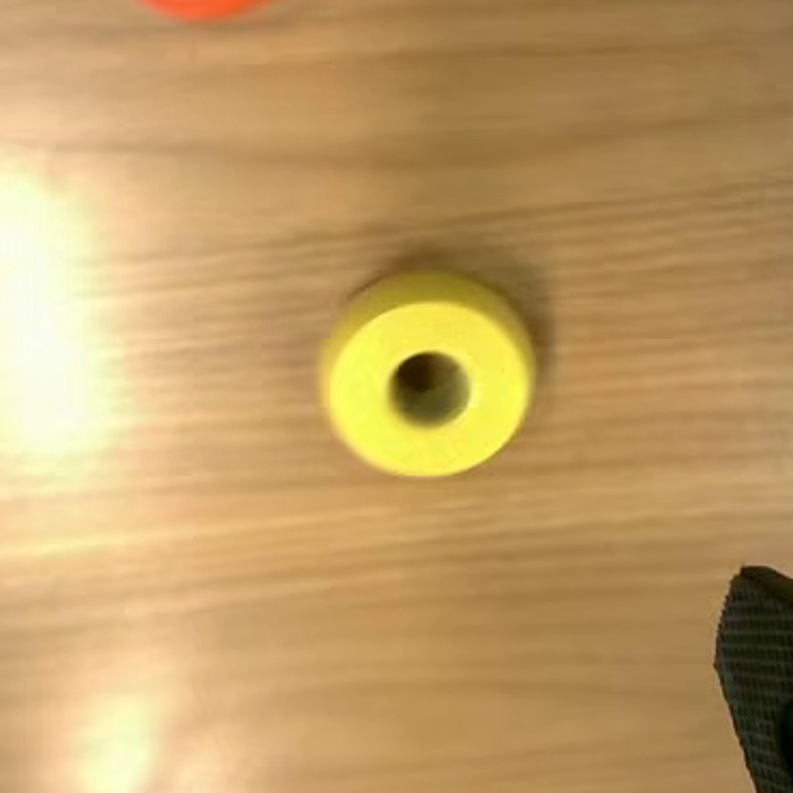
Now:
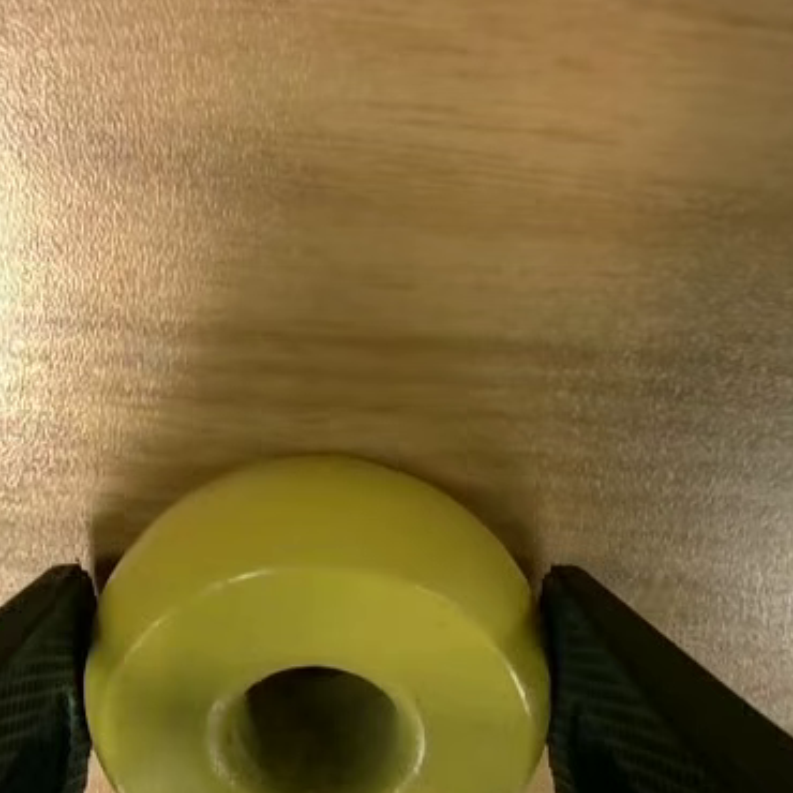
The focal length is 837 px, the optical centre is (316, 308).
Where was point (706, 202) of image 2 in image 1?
[570, 130]
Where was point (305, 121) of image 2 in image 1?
[387, 128]
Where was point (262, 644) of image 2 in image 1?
[408, 349]
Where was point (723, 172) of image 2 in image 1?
[575, 116]
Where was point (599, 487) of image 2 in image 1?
[553, 274]
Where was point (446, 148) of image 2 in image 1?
[450, 129]
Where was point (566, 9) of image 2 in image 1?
[490, 60]
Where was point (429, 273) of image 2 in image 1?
[453, 185]
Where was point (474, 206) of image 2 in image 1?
[467, 152]
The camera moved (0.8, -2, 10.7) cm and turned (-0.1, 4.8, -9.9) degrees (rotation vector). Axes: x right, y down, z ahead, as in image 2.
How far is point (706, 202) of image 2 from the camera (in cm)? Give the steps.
Same point in image 1: (570, 130)
Lens distortion: small
Corrected for the turn = (570, 130) rotated by (0.1, -4.8, 9.9) degrees = (522, 172)
Disparity in x = 522 - 706 = -184 px
Pixels from centre = 522 - 316 = 206 px
Depth = (focal length * move right - pixels from centre * move ahead) / disparity = (837 * 0.8 - 206 * 10.7) / (-184) = (669.6 - 2204.2) / (-184) = -1534.6 / (-184) = 8.3 cm
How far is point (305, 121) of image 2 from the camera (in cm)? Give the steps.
Same point in image 1: (387, 128)
Lens distortion: small
Corrected for the turn = (387, 128) rotated by (0.1, -4.8, 9.9) degrees = (347, 136)
Disparity in x = 347 - 305 = 42 px
Pixels from centre = 347 - 316 = 31 px
Depth = (focal length * move right - pixels from centre * move ahead) / disparity = (837 * 0.8 - 31 * 10.7) / 42 = (669.6 - 331.7) / 42 = 337.9 / 42 = 8.0 cm
